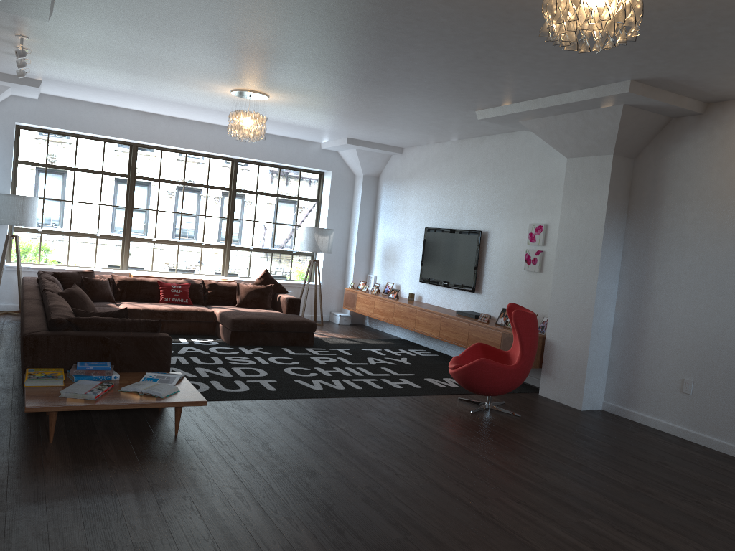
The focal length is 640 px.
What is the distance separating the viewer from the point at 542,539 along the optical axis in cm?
336

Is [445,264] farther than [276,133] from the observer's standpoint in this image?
No

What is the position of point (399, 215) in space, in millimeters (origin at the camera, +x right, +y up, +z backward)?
(512, 961, -10208)

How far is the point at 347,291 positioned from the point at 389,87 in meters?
4.87

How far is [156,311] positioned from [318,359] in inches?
86.5

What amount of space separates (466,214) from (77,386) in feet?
18.8

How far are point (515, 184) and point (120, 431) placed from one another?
213 inches

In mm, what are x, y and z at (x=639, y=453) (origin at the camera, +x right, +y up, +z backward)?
(2181, -1422, -5096)

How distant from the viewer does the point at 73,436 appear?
4.16 metres

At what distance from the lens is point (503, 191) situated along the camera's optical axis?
8.03m

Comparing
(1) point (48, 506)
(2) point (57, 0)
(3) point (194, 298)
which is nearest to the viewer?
(1) point (48, 506)

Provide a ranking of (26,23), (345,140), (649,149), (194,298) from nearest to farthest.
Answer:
(26,23), (649,149), (194,298), (345,140)

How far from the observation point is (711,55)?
442cm

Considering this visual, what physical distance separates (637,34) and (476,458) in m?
2.97

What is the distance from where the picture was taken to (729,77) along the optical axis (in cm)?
487

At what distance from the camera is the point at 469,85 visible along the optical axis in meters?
5.91

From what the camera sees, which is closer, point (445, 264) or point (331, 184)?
point (445, 264)

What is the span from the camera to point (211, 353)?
7.24m

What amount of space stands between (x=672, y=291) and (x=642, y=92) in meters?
1.84

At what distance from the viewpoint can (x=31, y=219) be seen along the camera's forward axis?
27.4 feet

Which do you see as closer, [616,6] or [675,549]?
[616,6]

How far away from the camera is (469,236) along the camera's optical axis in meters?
8.45

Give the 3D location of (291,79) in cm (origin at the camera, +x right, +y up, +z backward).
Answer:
(-76, 196, -637)
